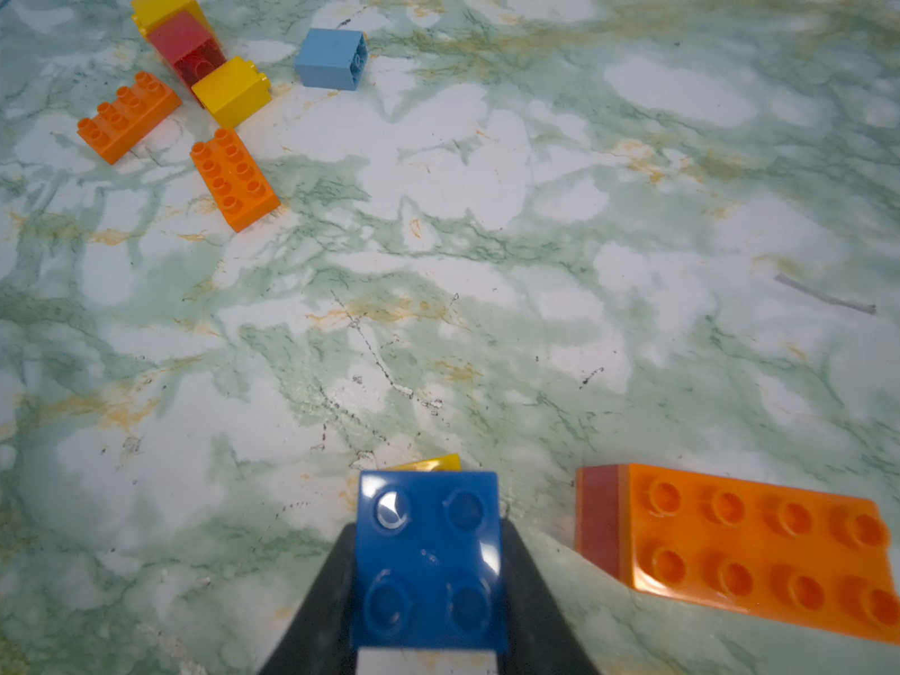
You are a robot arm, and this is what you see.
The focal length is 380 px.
Operator: With sorted(objs, key=lambda o: o.x), would the yellow brick at (230, 92) appear before or after a detection at the image's centre column?
Robot: before
Operator: If you widened the canvas to add room next to the blue studded plastic brick at (430, 549) on the side away from the yellow brick at (230, 92), which edge would you extend, right or left?
Robot: right
Operator: After releasing the orange studded brick at (125, 118), which way in the camera image should the wrist move to get to the small blue four-stud plastic brick at (332, 57), left or right?
Robot: right
Operator: Pushing the orange studded brick at (125, 118) in a straight line until it touches the blue studded plastic brick at (430, 549): which way does the orange studded brick at (125, 118) travel in the camera's view, right or left?
Robot: right
Operator: For which would a laser rangefinder at the camera measure a shorter light flight time: the blue studded plastic brick at (430, 549) or the orange studded brick at (125, 118)?
Robot: the blue studded plastic brick
